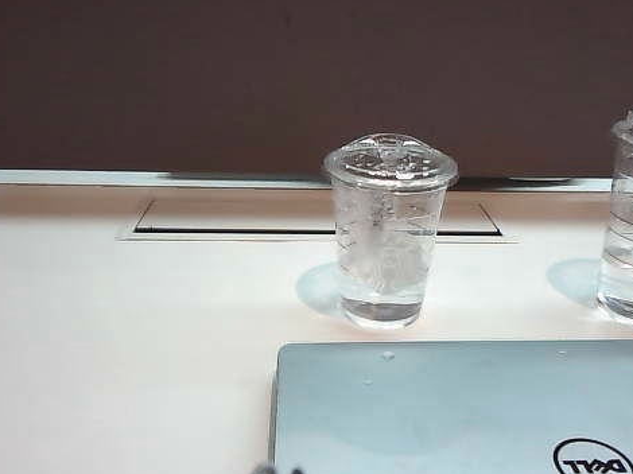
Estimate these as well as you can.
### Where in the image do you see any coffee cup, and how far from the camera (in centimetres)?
391,248, 42.3 centimetres

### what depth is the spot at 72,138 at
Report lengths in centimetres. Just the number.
71.2

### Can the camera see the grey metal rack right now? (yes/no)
No

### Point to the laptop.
532,453

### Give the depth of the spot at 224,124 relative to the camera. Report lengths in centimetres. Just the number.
70.8

